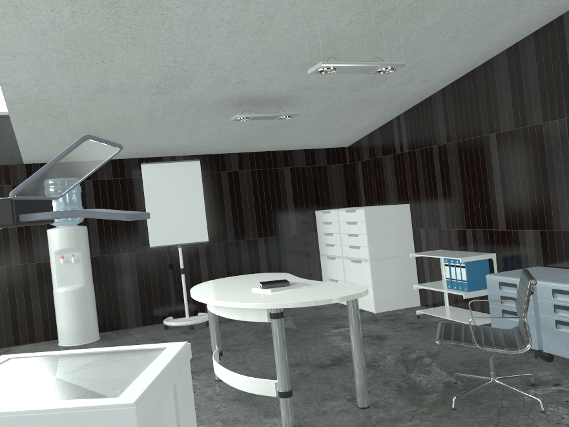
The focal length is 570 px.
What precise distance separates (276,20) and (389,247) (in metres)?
3.33

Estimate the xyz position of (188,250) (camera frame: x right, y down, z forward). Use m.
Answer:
(-1.17, 0.45, 6.92)

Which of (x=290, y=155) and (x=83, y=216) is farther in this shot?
(x=290, y=155)

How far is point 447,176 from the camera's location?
586 centimetres

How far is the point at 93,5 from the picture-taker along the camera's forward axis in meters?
3.29

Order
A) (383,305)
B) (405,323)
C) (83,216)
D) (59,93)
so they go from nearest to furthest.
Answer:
(83,216), (59,93), (405,323), (383,305)

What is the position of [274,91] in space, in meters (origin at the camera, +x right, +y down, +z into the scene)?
(-0.09, -1.10, 5.16)

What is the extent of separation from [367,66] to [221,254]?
395cm

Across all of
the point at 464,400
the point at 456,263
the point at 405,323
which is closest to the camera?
the point at 464,400

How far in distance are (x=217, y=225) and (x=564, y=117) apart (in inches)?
160

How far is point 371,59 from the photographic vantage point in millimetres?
4739

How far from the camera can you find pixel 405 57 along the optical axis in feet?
15.8

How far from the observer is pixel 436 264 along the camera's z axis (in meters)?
6.19

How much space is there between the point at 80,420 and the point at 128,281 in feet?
18.7

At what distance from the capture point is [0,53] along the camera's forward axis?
3.67 meters

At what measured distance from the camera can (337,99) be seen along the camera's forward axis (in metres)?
5.66

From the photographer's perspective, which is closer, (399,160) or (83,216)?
(83,216)

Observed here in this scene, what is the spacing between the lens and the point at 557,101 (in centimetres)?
453

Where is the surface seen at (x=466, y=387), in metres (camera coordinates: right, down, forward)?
(1.19, 1.14, 3.79)

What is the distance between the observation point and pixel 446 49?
4774 mm

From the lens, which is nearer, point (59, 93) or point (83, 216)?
point (83, 216)

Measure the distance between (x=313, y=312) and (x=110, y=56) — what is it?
387 cm

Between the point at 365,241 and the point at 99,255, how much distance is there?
9.96 feet
